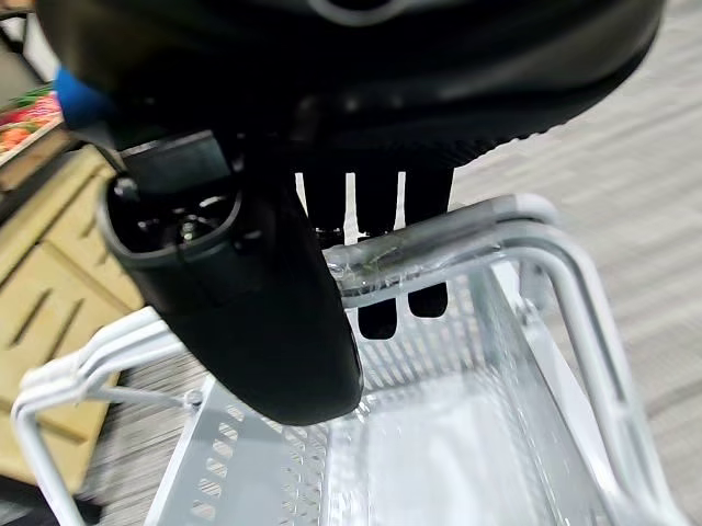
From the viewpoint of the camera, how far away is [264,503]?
0.882ft

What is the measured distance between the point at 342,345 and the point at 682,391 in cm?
78.5

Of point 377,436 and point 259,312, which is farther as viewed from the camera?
point 377,436

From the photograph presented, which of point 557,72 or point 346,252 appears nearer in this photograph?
point 557,72

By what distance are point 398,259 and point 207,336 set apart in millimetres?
51

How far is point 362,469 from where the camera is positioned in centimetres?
34.2

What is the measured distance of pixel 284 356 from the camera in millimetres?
69

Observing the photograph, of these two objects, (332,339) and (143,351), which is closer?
(332,339)

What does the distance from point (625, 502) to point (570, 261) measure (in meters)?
0.075

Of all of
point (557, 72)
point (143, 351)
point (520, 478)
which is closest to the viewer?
point (557, 72)

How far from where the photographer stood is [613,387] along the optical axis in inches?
3.42

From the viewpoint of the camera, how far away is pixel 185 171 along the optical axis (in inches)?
2.14

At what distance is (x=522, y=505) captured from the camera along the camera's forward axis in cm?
30.3

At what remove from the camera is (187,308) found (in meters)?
0.057

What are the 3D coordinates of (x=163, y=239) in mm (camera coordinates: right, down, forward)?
(-31, -6, 55)

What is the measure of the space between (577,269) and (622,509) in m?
0.076

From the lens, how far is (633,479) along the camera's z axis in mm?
91

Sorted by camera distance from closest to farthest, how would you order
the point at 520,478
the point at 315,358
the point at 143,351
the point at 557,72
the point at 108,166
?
the point at 557,72, the point at 315,358, the point at 143,351, the point at 520,478, the point at 108,166

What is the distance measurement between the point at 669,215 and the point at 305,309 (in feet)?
3.753

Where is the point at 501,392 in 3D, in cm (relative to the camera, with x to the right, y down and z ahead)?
(15.3, 12.0, 33.5)

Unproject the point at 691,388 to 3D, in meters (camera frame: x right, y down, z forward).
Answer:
(0.595, 0.200, 0.568)

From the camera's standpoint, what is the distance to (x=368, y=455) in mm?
350
